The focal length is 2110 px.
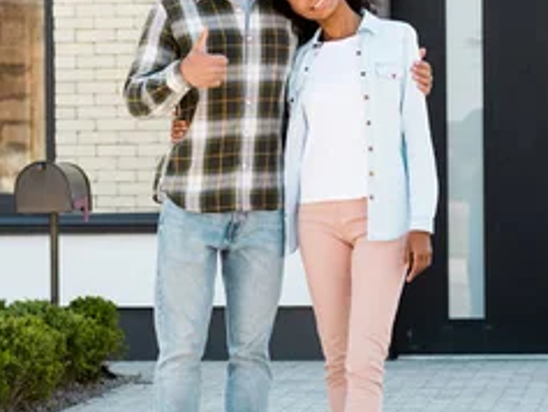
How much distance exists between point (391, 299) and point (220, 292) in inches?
220

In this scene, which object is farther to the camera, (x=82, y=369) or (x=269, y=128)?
(x=82, y=369)

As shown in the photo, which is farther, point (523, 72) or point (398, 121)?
point (523, 72)

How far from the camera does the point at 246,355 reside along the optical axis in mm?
6768

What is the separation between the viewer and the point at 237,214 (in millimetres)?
6689

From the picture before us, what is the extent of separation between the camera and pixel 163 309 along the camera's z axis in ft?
22.1

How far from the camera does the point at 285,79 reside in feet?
22.0

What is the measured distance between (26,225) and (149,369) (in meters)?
1.23

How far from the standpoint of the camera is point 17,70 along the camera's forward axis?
1312 centimetres

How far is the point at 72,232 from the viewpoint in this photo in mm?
12718

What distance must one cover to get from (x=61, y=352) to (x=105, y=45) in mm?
2950

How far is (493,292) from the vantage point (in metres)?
12.5

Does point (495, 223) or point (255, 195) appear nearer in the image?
point (255, 195)

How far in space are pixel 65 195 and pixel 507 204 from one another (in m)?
2.73

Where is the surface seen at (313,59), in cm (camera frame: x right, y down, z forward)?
(12, -46, 665)

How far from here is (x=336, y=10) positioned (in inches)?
261

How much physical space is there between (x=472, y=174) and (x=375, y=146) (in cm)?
604

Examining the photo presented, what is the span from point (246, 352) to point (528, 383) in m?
4.62

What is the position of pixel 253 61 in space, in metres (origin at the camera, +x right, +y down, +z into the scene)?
(-0.07, -0.46, 6.66)

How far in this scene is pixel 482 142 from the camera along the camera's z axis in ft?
40.9

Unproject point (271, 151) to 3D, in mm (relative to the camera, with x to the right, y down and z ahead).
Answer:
(-7, -172, 6689)
